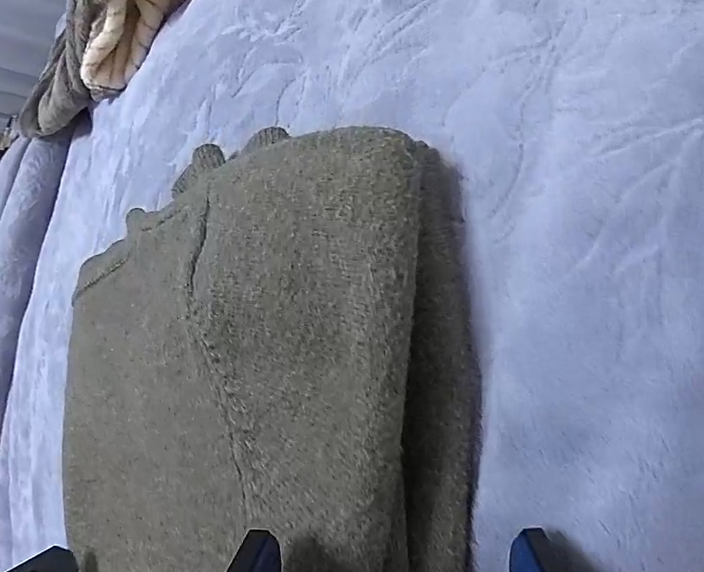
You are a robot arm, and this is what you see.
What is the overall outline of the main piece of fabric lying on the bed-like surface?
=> It is roughly rectangular, with a wavy, uneven edge at the far end.
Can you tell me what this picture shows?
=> A folded olive-brown knitted garment lies on a soft, pale lavender blanket, with more bunched fabric in the far corner and dark gripper tips along the bottom edge.
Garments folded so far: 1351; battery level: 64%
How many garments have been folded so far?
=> So far, 1351 garments have been folded.
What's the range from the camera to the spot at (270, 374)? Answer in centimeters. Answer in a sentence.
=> As far as I can tell, the spot at (270, 374) is 14.9 centimeters from the camera.
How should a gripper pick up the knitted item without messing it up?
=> Grip all the layers gently together.
